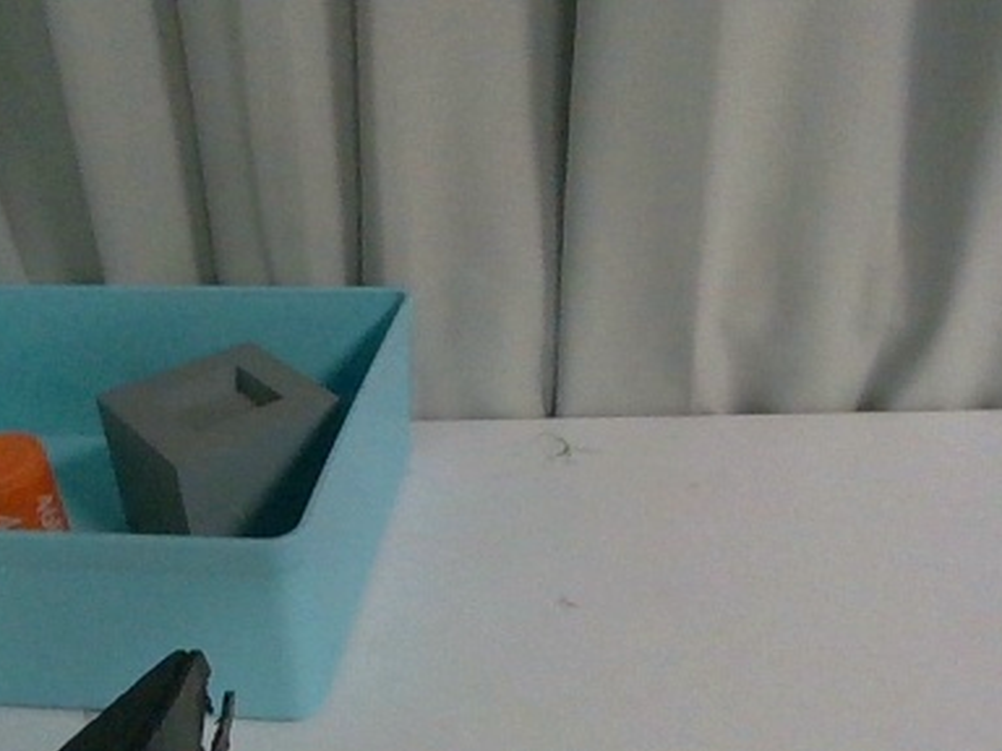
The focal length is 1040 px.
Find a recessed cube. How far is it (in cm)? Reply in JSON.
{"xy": [215, 439], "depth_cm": 48.4}
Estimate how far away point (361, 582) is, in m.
0.50
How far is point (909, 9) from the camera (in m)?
0.53
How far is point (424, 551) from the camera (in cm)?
54.7
